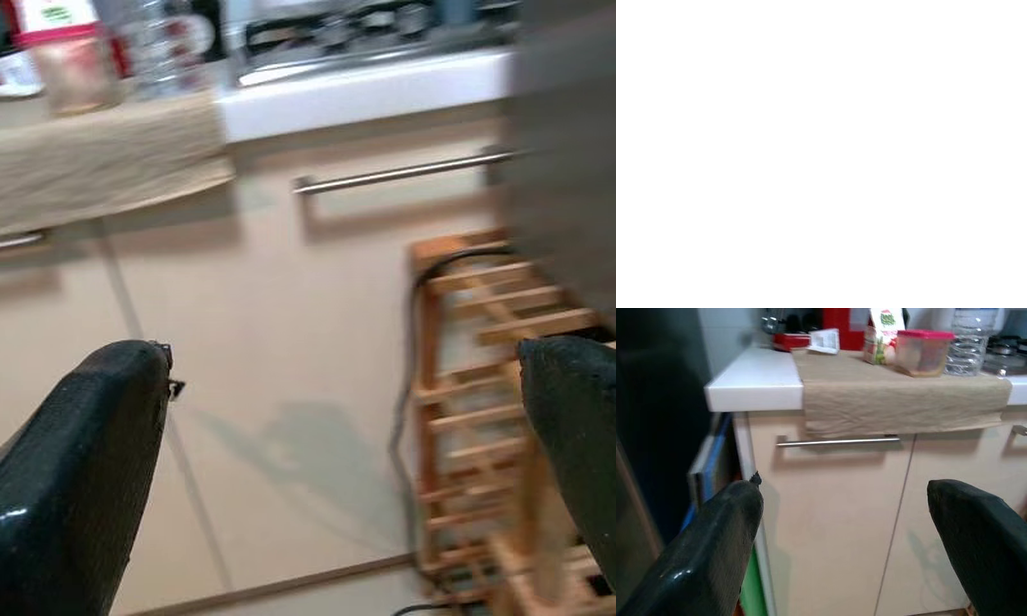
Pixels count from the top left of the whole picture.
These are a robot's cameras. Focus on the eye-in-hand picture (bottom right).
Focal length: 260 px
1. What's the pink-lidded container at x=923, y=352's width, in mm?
About 86 mm
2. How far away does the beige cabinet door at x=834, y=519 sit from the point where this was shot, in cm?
About 53.2 cm
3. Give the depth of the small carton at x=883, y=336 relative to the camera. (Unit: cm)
About 49.7 cm
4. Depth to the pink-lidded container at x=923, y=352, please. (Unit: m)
About 0.399 m
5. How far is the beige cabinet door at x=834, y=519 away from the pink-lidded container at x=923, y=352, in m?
About 0.341 m
